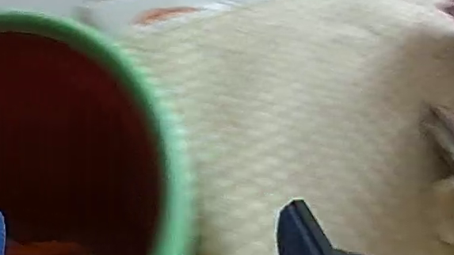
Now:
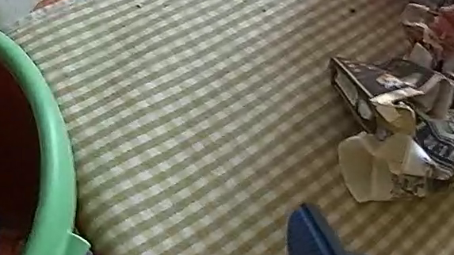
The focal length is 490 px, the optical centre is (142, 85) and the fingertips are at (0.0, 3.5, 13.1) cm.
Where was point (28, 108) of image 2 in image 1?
[137, 124]
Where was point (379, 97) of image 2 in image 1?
out of view
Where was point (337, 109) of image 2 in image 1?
[432, 153]
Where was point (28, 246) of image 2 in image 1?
out of view
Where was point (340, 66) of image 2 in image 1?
[437, 113]
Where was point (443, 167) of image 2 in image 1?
out of view
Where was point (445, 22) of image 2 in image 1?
out of view
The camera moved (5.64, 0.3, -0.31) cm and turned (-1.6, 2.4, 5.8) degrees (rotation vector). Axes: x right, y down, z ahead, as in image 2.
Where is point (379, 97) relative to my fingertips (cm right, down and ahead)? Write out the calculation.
In image 1: out of view, so can't triangulate
Depth ≈ 23.9 cm
Right of the camera ≈ 12.6 cm
Down from the camera ≈ 0.6 cm
From the fingertips = (right, down, depth) - fingertips = (12.6, 0.6, 23.9) - (0.0, 3.5, 13.1) = (12.6, -2.9, 10.8) cm
Would closing now pinch that exact spot? no
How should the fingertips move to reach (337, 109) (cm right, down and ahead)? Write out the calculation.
In image 1: (432, 153)
Lens distortion: too large to triangulate
Depth ≈ 28.6 cm
Right of the camera ≈ 12.1 cm
Down from the camera ≈ 1.5 cm
From the fingertips = (right, down, depth) - fingertips = (12.1, 1.5, 28.6) - (0.0, 3.5, 13.1) = (12.1, -2.0, 15.5) cm
Would closing now pinch that exact spot? no
